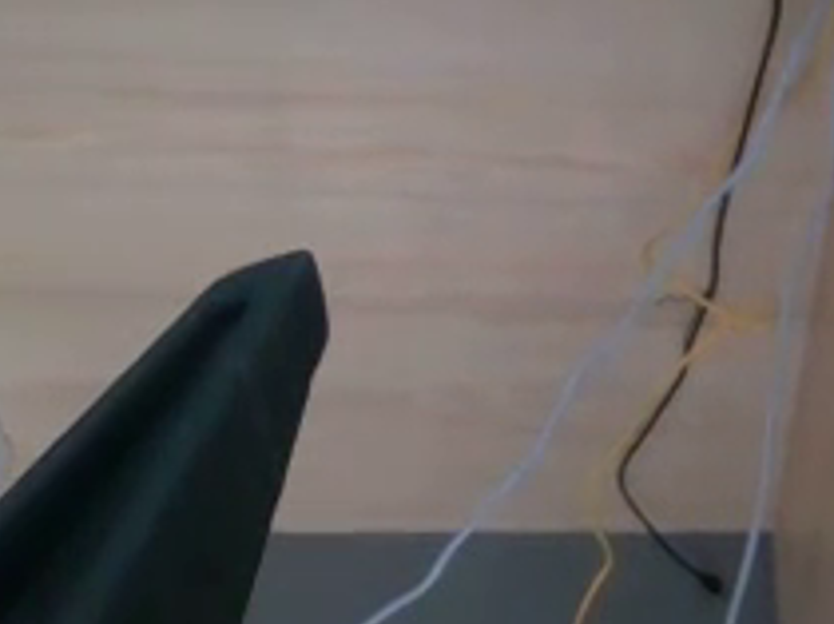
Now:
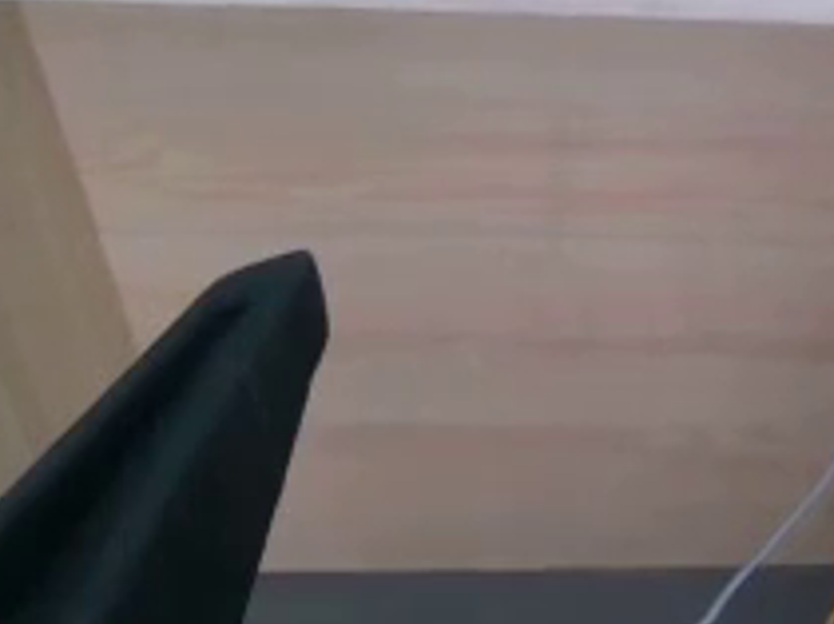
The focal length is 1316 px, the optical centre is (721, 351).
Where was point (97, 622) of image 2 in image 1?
on the gripper
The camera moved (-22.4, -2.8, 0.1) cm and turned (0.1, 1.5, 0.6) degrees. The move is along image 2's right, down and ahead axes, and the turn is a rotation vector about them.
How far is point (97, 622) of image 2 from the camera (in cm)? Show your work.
Same point in image 1: it moves with the camera, so can't triangulate
Estimated depth ≈ 8.5 cm
